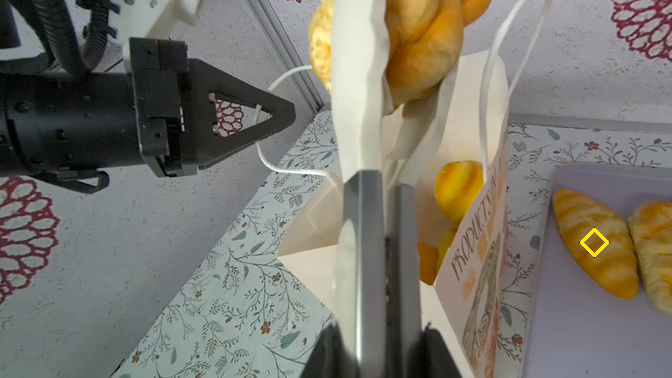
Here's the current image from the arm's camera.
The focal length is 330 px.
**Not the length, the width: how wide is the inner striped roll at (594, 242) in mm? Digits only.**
68

